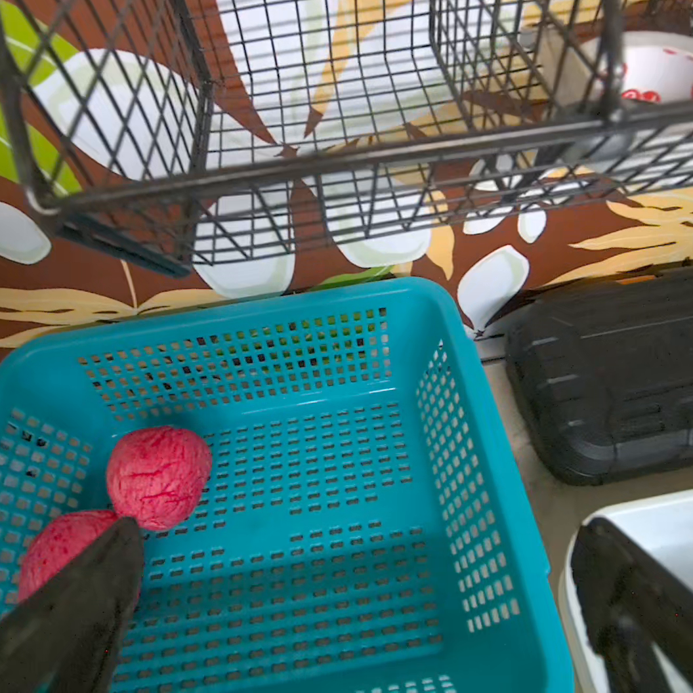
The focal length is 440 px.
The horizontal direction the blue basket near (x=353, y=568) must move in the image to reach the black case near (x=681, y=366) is right.
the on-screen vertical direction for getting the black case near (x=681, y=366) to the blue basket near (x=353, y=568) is down
